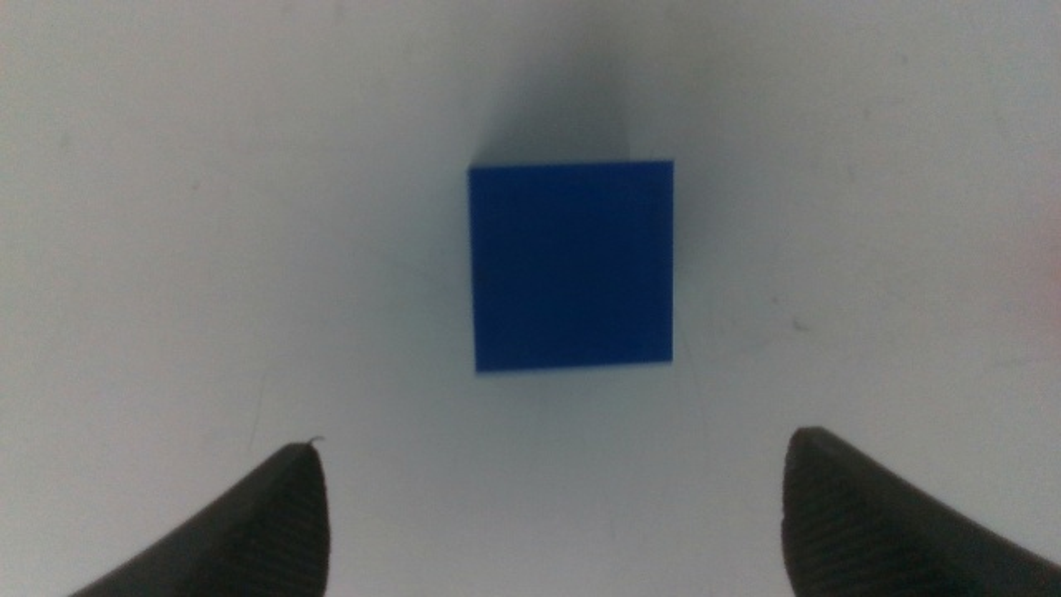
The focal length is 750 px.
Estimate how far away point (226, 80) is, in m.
0.213
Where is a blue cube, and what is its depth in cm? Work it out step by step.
Pixel: (572, 267)
Edges: (570, 162), (575, 366)
Span in the image = √((575 - 570)² + (366 - 162)²) = 204 px
True span ≈ 5.2 cm
Depth = focal length · true span / span in the image = 750 · 5.2 / 204 = 19.1 cm
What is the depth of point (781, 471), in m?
0.249
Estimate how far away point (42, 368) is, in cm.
22.6
